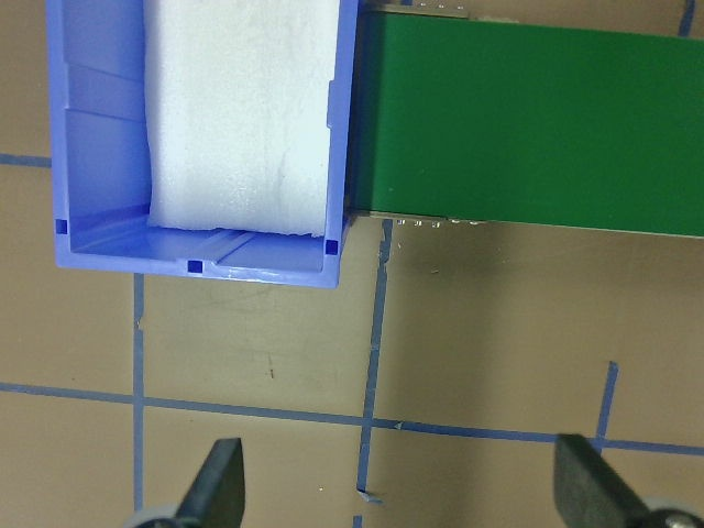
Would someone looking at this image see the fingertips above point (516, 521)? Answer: yes
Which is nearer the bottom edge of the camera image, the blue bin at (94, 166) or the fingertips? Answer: the fingertips
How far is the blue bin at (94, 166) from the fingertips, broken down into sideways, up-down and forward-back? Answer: 20.8 centimeters to the left, then 10.6 centimeters up, then 23.0 centimeters forward
